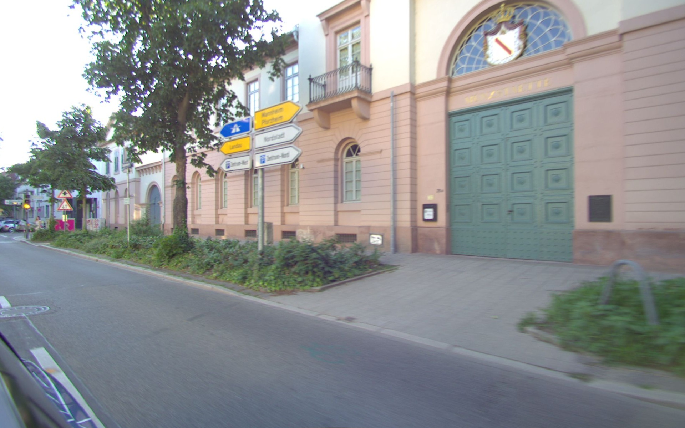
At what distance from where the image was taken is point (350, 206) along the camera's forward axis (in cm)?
1363

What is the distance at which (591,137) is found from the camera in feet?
28.9

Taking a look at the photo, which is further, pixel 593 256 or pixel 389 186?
pixel 389 186

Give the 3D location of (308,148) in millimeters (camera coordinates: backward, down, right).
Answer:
(-14908, -2600, -1186)

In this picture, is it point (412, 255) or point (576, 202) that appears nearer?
point (576, 202)

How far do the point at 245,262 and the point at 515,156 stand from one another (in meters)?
8.27

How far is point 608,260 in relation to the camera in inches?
335

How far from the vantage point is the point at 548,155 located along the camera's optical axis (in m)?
9.67

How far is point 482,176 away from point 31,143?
3014 cm

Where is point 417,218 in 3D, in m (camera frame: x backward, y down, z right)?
(-11.97, 0.17, 2.70)

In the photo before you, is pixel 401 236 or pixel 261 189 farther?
pixel 261 189

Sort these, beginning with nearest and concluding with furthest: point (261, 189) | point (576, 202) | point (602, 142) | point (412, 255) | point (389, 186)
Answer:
point (602, 142) < point (576, 202) < point (412, 255) < point (389, 186) < point (261, 189)

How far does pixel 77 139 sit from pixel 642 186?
24.3 metres

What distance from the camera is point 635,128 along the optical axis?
25.9 ft

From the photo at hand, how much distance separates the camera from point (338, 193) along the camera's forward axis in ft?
46.3

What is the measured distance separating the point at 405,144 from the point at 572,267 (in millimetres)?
5811

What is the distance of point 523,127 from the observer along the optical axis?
1008cm

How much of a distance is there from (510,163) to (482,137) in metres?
1.16

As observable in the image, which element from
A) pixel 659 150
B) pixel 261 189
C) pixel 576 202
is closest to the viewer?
pixel 659 150

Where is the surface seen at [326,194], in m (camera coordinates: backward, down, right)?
(-14.20, -0.73, -0.43)

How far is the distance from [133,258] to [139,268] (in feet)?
7.18

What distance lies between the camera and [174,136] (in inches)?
450

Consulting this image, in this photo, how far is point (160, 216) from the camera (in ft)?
89.6
